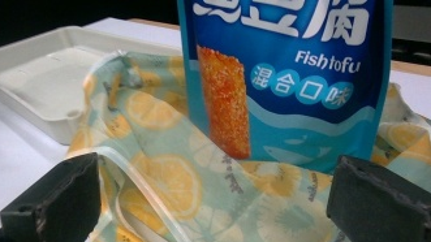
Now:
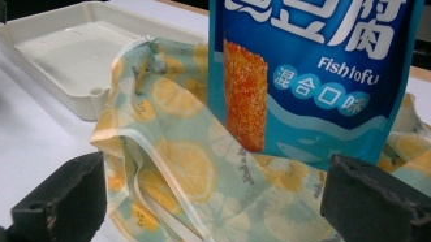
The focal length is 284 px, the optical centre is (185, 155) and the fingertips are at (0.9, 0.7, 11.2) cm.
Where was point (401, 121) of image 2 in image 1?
[389, 111]
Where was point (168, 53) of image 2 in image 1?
[143, 67]
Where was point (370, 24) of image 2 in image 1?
[343, 10]
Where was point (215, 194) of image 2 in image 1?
[202, 208]
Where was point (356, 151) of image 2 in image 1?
[347, 147]
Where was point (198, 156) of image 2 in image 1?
[181, 169]
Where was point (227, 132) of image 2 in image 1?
[209, 140]
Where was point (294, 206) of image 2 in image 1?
[289, 212]
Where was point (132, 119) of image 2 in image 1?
[105, 135]
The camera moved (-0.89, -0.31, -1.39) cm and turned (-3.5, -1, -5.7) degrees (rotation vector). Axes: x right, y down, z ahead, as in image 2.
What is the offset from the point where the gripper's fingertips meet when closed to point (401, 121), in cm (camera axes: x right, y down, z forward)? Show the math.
Same point in image 1: (389, 111)
Lens distortion: small
Without the rotation = (389, 111) rotated by (3.5, 1, 5.7) degrees = (403, 114)
Shift in y = 114 − 121 = -7 px, too small to triangulate
Estimated depth ≈ 21.0 cm
Right of the camera ≈ 16.1 cm
Down from the camera ≈ -2.6 cm
From the fingertips = (right, down, depth) − fingertips = (16.1, -2.6, 21.0) − (0.9, 0.7, 11.2) = (15.2, -3.3, 9.8) cm
Would the fingertips close on that exact spot? no
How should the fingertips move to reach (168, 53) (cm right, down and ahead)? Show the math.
Same point in image 1: (143, 67)
Lens distortion: small
Without the rotation = (143, 67) rotated by (3.5, 1, 5.7) degrees = (157, 44)
Shift in x = 157 − 168 = -11 px
Pixels from centre = 157 − 185 = -28 px
Depth = (focal length × move right − pixels from centre × move ahead) ÷ shift = (284 × (-0.89) − (-28) × (-1.39)) ÷ (-11) = (-252.76 − 38.92) ÷ (-11) = -291.68 ÷ (-11) = 26.5 cm
Right of the camera = (x − centre x) × depth ÷ focal length = (168 − 185) × 26.5 ÷ 284 = -1.6 cm
Down from the camera = (y − centre y) × depth ÷ focal length = (53 − 155) × 26.5 ÷ 284 = -9.5 cm
From the fingertips = (right, down, depth) − fingertips = (-1.6, -9.5, 26.5) − (0.9, 0.7, 11.2) = (-2.5, -10.2, 15.3) cm
Would the fingertips close on that exact spot? no
